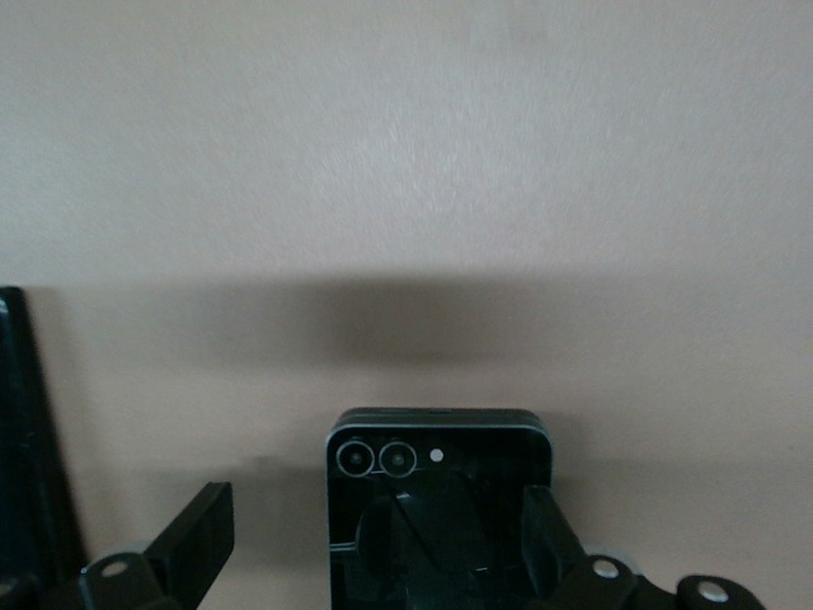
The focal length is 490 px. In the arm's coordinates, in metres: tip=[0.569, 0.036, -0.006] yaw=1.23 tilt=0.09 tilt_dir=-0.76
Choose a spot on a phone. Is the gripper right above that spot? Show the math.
Phone: at (427, 483)
Going straight down, the gripper lands at: (379, 496)
Offset right in the picture ≈ 0.017 m
Offset up in the picture ≈ 0.010 m
Picture right, in the arm's axes = (cos(yaw), sin(yaw)) = (cos(1.23), sin(1.23)) = (0.334, 0.942)
Picture up, in the arm's axes = (-sin(yaw), cos(yaw)) = (-0.942, 0.334)
Move = offset right · picture right + offset up · picture up = 0.017 · (0.334, 0.942) + 0.010 · (-0.942, 0.334) = (-0.004, 0.019) m
Goal = tip + move = (0.569, 0.036) + (-0.004, 0.019) = (0.565, 0.055) m
Distance to move = √((-0.004)² + 0.019²) = 0.019 m
Lined up (within 0.02 m)? 0.019 < 0.02, so yes
